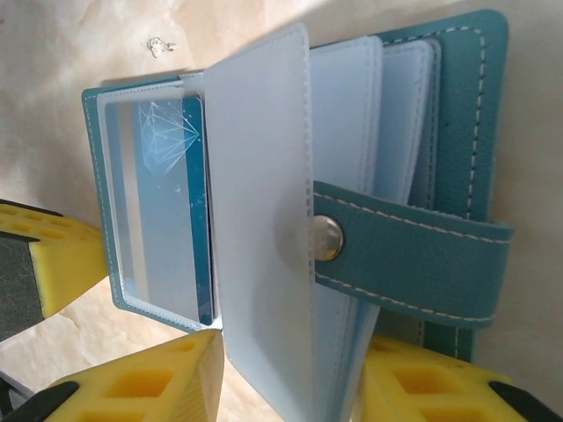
Which side of the jaws is the card holder seen at (401,250) on in the picture, left or right?

right

Can you tell me whether the silver snap seen at (327,232) is more than 0.84 inches from the gripper's fingertips in a straight line? Yes or no?

yes

Should the gripper move up or down in the image if it needs to get away from the card holder seen at (401,250)?

down

